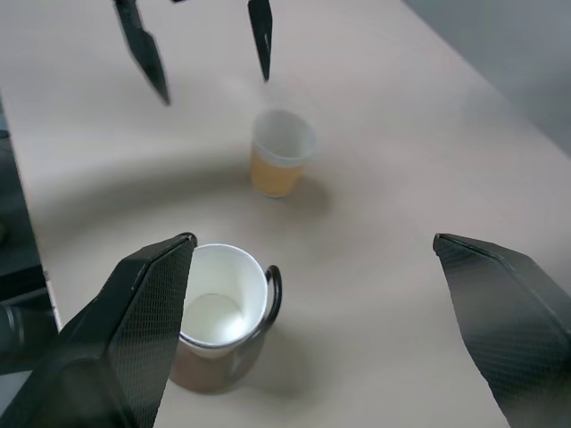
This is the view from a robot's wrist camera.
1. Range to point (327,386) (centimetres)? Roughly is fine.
Approximately 33 cm
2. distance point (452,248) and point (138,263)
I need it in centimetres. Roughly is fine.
Approximately 8 cm
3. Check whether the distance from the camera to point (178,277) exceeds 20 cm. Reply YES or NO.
NO
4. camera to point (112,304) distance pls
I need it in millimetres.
Approximately 64 mm
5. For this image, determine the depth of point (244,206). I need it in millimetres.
Approximately 420 mm
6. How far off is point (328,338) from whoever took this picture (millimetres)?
Approximately 357 mm
